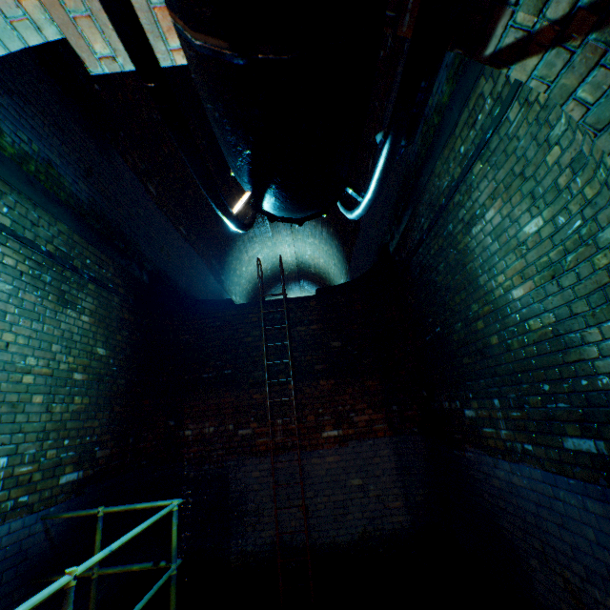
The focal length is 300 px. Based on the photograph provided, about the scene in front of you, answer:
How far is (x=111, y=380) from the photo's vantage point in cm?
434

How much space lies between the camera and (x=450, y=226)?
3.40 m

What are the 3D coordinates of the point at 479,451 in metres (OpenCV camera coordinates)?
(1.91, 1.59, 3.32)

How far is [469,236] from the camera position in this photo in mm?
3049

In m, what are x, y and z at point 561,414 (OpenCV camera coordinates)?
(1.81, 0.77, 2.15)

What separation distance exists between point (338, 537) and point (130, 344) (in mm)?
4440

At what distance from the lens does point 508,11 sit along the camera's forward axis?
119 centimetres

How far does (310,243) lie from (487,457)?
1094 centimetres

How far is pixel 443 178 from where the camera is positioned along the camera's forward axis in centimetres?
343

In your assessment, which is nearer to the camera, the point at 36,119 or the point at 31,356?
the point at 31,356

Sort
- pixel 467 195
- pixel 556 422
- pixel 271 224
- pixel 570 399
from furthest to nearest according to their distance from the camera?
pixel 271 224, pixel 467 195, pixel 556 422, pixel 570 399

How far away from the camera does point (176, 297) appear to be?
5938 millimetres

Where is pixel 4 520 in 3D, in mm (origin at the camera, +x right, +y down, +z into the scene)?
(-2665, 1913, 2703)

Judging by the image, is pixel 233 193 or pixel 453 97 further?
pixel 233 193

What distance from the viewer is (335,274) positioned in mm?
13688

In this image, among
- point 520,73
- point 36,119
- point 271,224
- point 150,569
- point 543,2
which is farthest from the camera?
point 271,224

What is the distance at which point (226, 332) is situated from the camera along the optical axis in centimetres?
577

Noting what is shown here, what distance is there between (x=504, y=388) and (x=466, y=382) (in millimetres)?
687

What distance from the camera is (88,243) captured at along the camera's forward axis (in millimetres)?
4219

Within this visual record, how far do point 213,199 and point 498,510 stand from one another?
3.95 meters

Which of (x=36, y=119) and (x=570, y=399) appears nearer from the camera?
(x=570, y=399)

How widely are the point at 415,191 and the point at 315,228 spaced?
25.7ft

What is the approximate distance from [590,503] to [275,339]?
4451 mm
